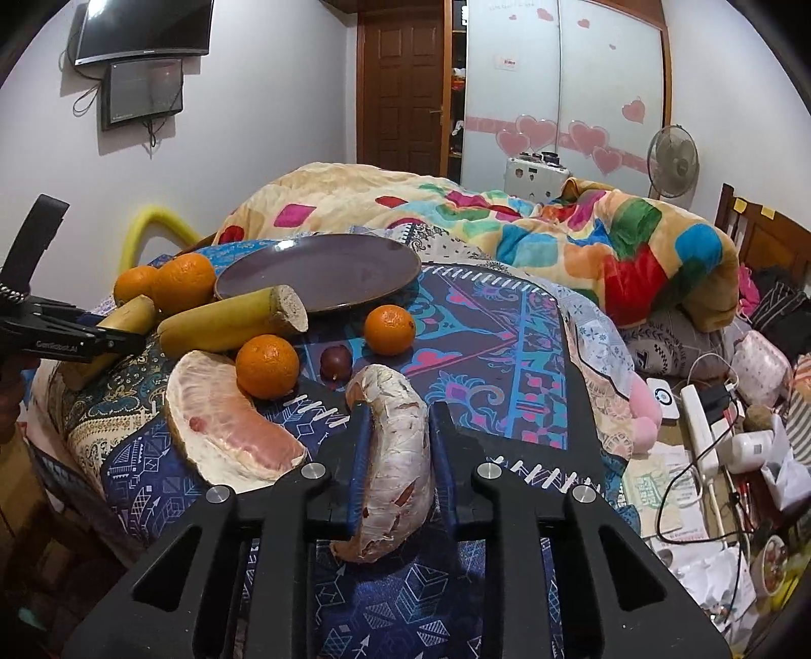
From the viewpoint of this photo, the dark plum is 7.2 inches away.
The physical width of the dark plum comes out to 0.8 inches.
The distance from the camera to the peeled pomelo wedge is 3.8 inches.
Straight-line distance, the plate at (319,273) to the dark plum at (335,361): 5.8 inches.
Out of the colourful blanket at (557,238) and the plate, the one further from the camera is the colourful blanket.
